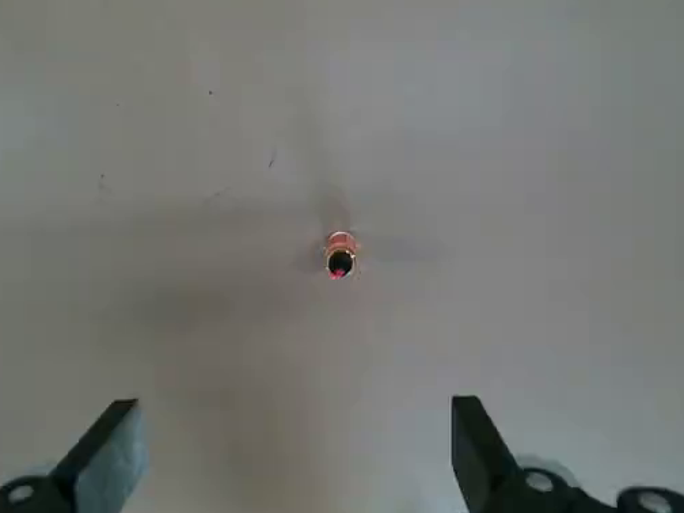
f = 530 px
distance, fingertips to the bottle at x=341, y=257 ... 384 mm
